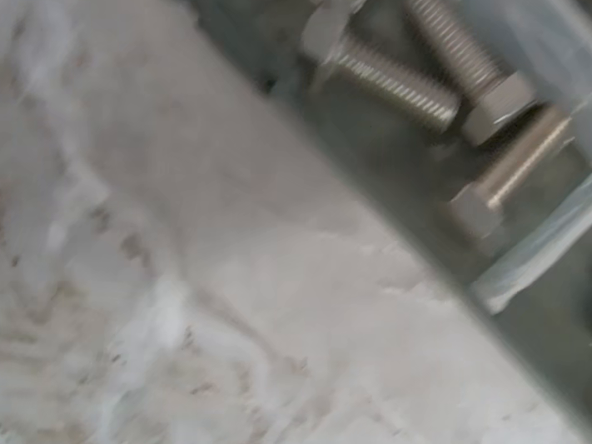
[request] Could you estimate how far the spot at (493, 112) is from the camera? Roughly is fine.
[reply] About 0.16 m.
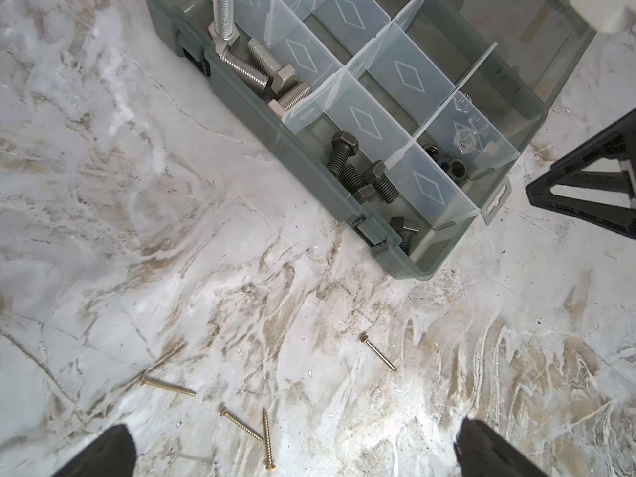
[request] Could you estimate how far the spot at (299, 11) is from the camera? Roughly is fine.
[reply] About 0.30 m.
